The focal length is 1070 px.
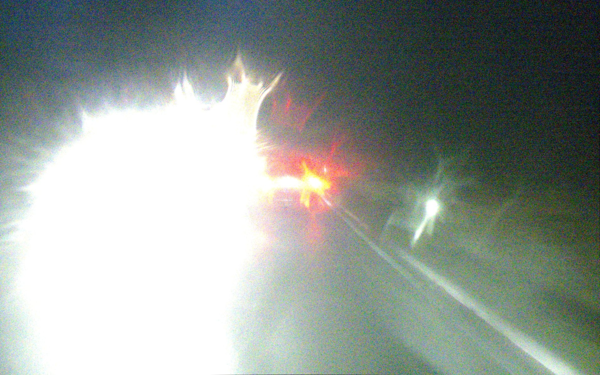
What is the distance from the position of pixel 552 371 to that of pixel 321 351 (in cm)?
189

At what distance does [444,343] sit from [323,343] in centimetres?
101

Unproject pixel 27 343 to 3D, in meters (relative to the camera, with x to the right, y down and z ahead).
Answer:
(-2.18, 1.28, 8.64)

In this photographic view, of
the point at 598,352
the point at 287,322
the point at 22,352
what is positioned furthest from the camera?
the point at 287,322

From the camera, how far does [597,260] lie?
50.7 ft

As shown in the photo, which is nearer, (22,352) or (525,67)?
(22,352)

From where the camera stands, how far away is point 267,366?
26.4 feet

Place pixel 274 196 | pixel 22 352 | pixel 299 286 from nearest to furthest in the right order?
pixel 22 352
pixel 299 286
pixel 274 196

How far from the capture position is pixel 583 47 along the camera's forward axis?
25683mm

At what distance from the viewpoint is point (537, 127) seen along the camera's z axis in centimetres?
3053

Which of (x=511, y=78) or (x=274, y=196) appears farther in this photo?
(x=511, y=78)

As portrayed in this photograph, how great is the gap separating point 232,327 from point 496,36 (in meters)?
27.7

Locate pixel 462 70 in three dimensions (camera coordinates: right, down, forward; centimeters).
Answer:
(632, -435, 4125)

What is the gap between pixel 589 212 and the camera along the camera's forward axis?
24268 millimetres

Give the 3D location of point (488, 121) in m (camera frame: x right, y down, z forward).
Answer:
(6.41, -2.07, 35.96)

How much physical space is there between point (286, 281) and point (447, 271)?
6.83 ft

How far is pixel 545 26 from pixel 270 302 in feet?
73.9

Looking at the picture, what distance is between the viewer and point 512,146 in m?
35.4

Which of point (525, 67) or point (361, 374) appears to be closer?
point (361, 374)

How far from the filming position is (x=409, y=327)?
390 inches

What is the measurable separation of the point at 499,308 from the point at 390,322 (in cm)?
122

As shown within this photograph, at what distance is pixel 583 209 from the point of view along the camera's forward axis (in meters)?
24.9

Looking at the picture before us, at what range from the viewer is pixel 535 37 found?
104 feet
